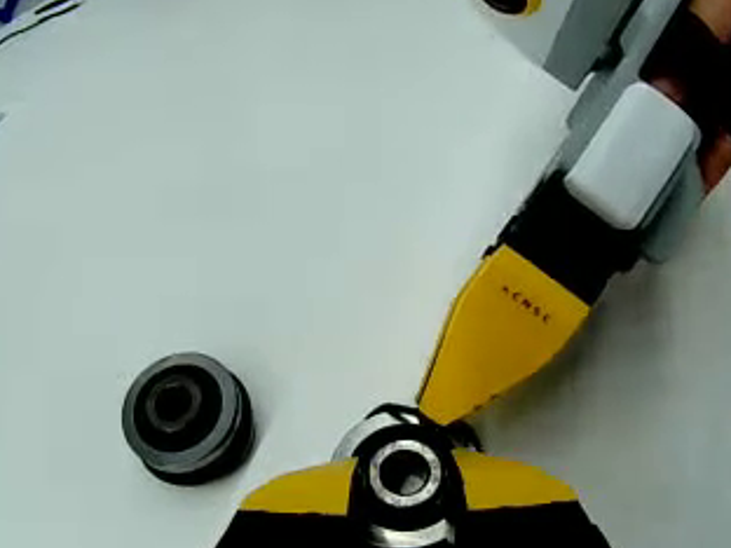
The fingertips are 0.026 metres off the table.
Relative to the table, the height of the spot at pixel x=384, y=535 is 0.017 metres.
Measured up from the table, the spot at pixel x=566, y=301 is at 0.047 metres.
